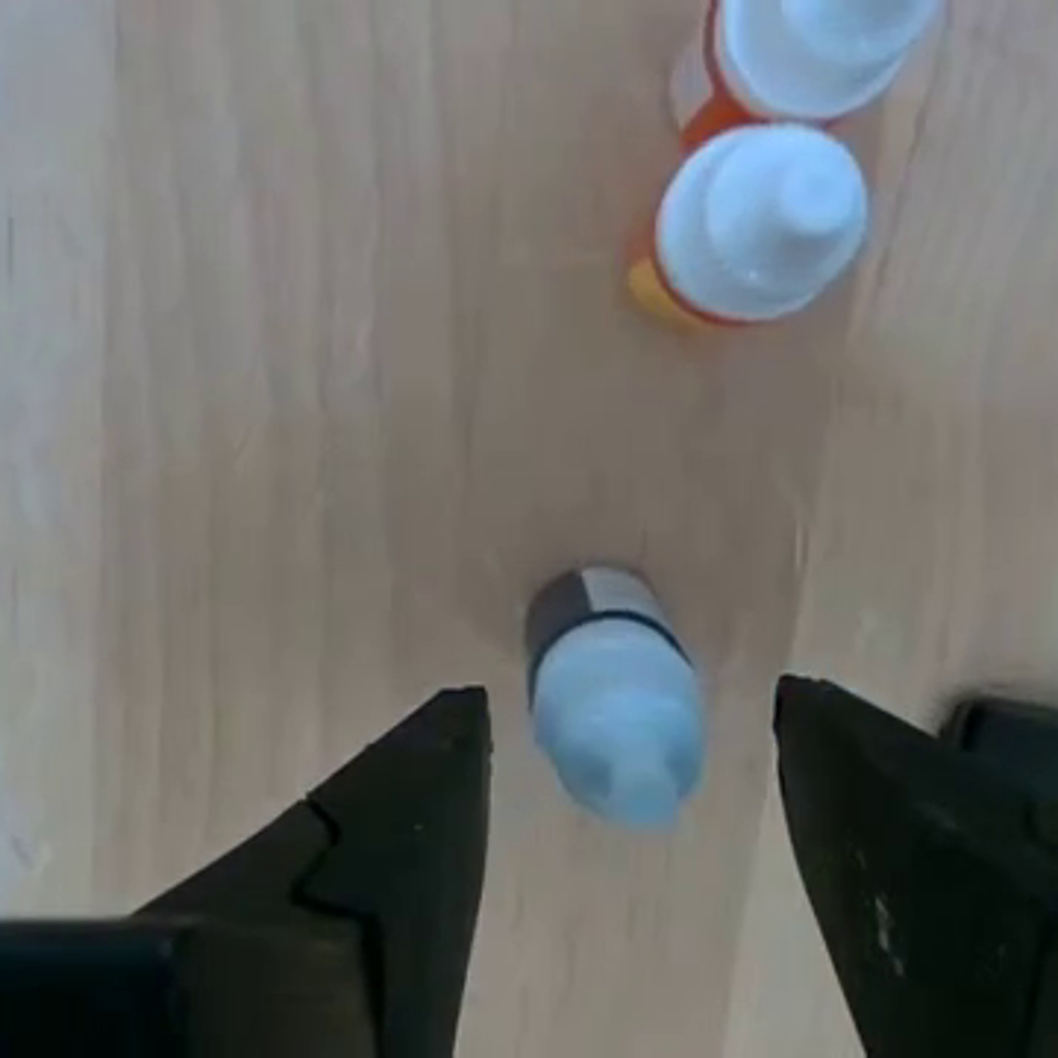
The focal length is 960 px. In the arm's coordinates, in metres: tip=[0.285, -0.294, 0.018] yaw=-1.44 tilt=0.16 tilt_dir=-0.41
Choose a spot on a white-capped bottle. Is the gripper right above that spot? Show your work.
White-capped bottle: pixel (750, 239)
Where the gripper would land: (627, 705)
Error right in the picture ≈ 0.008 m
Error up in the picture ≈ 0.049 m
Picture right, in the arm's axes = (cos(yaw), sin(yaw)) = (cos(-1.44), sin(-1.44)) = (0.130, -0.991)
Picture up, in the arm's axes = (-sin(yaw), cos(yaw)) = (0.991, 0.130)
Move = error right × picture right + error up × picture up = 0.008 × (0.130, -0.991) + 0.049 × (0.991, 0.130) = (0.050, -0.002) m
Target = tip + move = (0.285, -0.294) + (0.050, -0.002) = (0.335, -0.296) m
Distance to move = √(0.050² + (-0.002)²) = 0.050 m
Lined up (within 0.02 m)? 0.050 ≥ 0.02, so no
